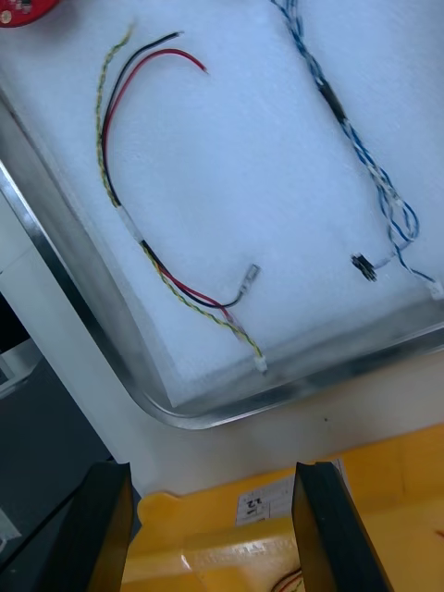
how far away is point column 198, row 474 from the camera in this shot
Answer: approx. 27 cm
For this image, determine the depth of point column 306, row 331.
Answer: approx. 20 cm
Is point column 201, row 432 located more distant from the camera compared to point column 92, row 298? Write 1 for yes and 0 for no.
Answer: 1
